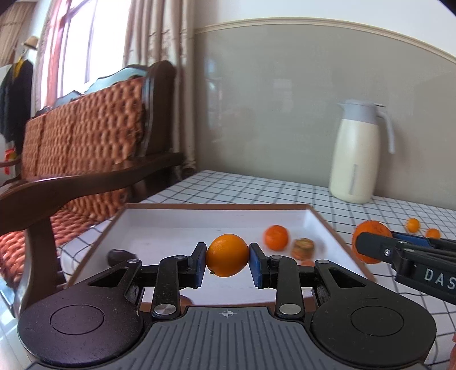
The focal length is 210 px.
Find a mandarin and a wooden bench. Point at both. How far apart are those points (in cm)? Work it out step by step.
Mandarin: at (276, 237), depth ≈ 29.8 cm
Wooden bench: at (85, 159), depth ≈ 70.0 cm
Offset across the image ≈ 66.5 cm
Depth offset = 70.0 − 29.8 = 40.2 cm
Straight-line distance = √(offset across the image² + depth offset²) = √(66.5² + 40.2²) = 77.7 cm
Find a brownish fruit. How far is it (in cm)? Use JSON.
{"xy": [304, 246], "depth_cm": 28.4}
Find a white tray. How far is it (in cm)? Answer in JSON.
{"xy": [177, 225], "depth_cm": 35.9}
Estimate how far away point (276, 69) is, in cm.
58.6
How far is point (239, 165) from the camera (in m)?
0.74
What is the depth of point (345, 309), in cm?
5.5
